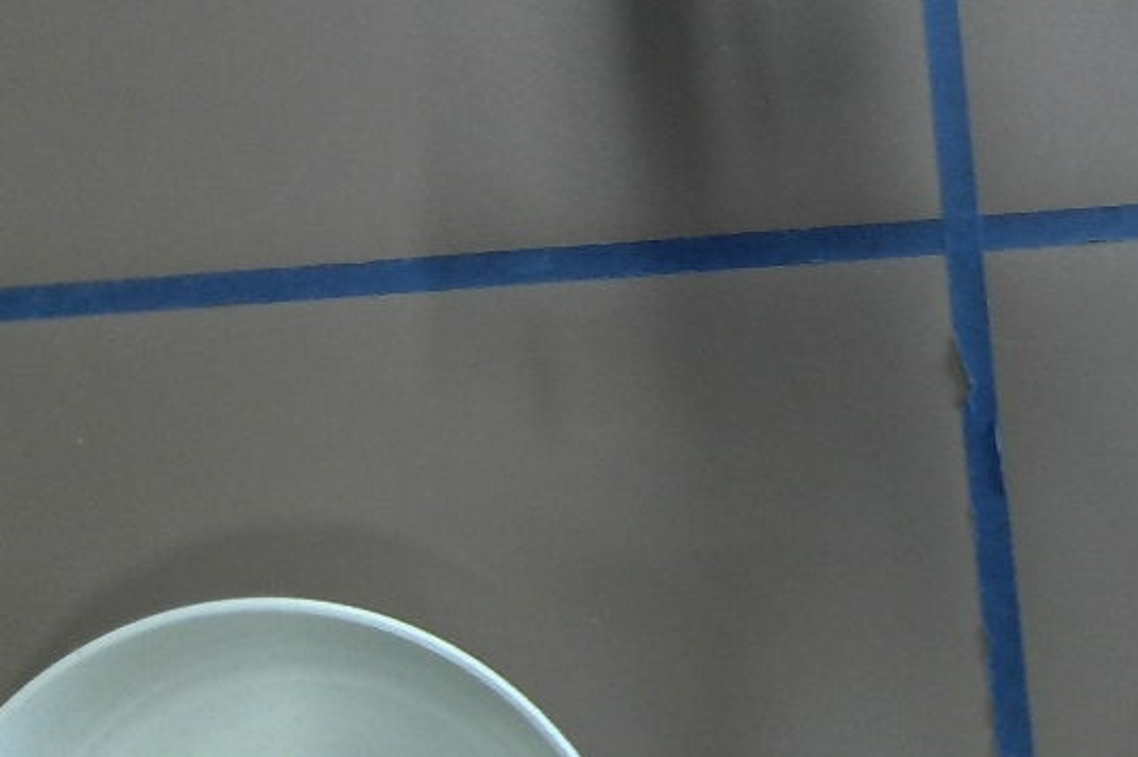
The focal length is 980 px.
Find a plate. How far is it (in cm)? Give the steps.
Pixel: (247, 681)
Edge pixels: (30, 682), (507, 682)
Size in the image = 507 - 30 = 477 px
Real size ≈ 12.5 cm
Depth = focal length * real size / size in the image = 980 * 12.5 / 477 = 25.7 cm
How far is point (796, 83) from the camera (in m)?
0.281
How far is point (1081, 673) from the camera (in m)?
0.264
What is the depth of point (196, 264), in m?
0.286
